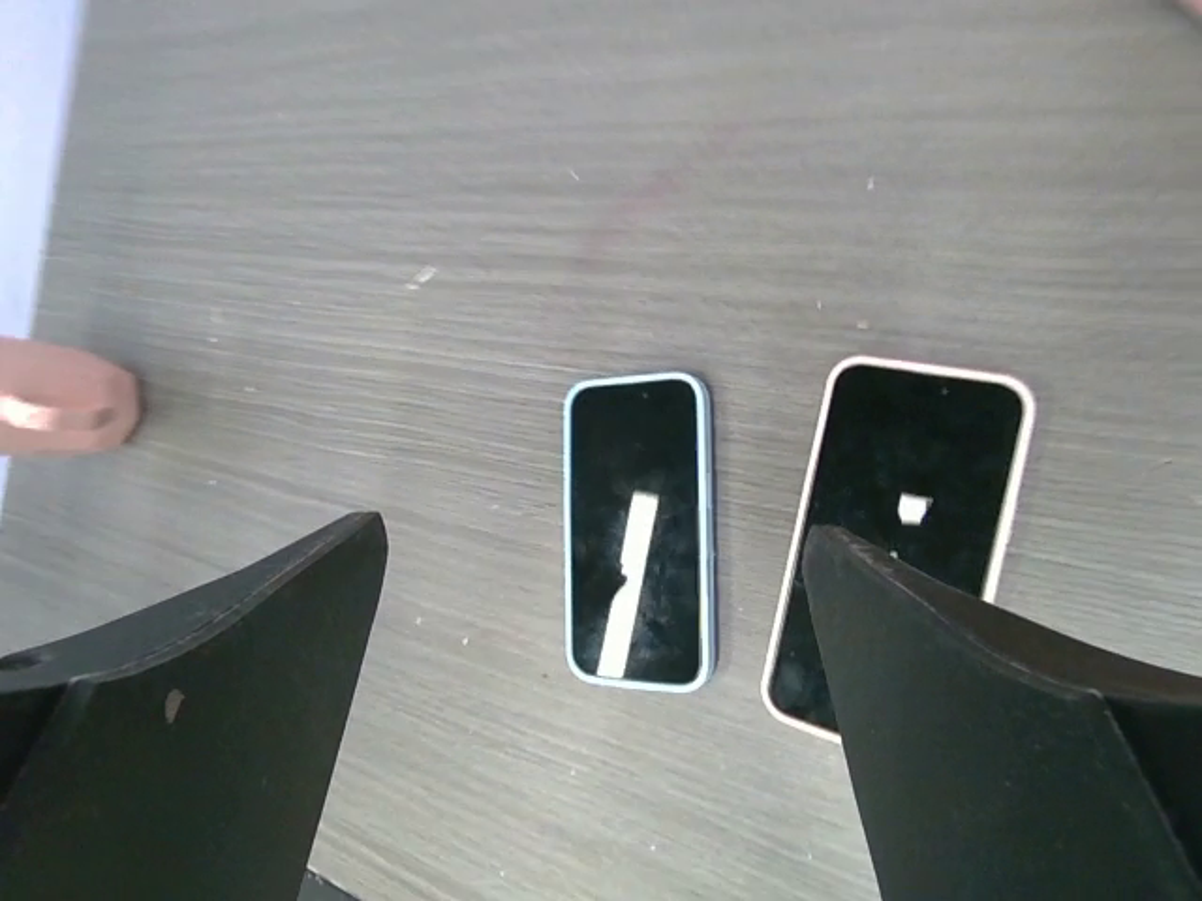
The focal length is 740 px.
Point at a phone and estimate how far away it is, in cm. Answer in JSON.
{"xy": [635, 430], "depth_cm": 36.5}
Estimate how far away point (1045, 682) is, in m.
0.070
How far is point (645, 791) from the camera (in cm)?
36.1
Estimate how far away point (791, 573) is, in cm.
33.0
